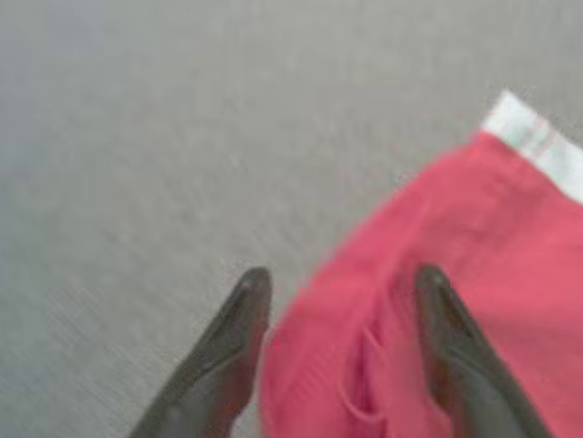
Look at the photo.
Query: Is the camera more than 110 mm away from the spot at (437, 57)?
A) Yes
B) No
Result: A
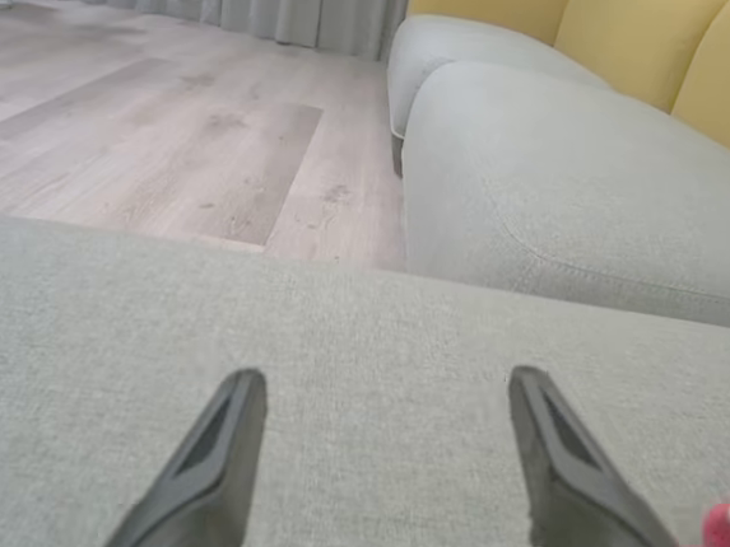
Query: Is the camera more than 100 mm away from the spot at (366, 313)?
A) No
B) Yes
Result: B
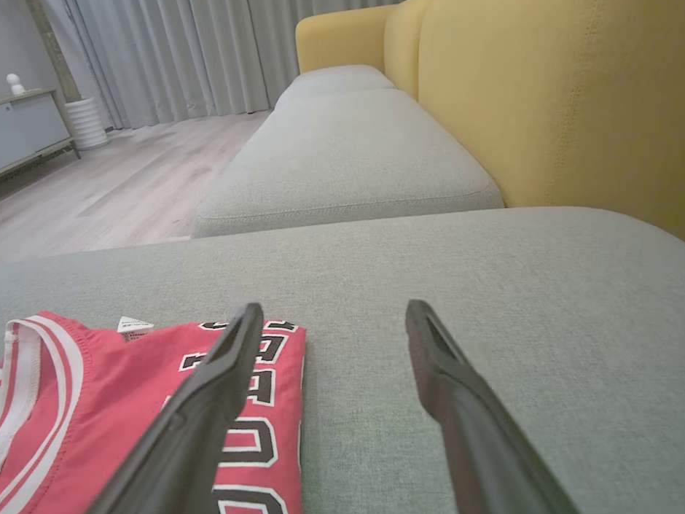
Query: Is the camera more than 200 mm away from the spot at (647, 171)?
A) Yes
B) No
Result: A
